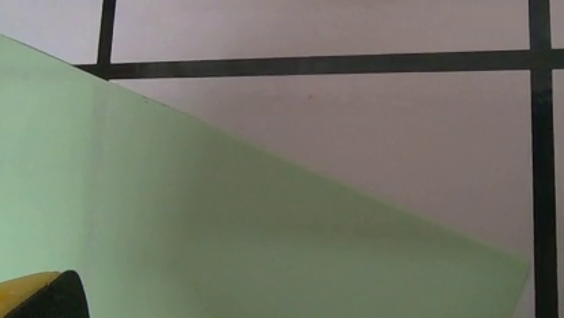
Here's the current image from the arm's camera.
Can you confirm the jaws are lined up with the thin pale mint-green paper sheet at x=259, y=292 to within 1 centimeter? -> No.
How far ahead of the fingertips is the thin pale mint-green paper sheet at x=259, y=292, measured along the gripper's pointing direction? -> About 14 millimeters.
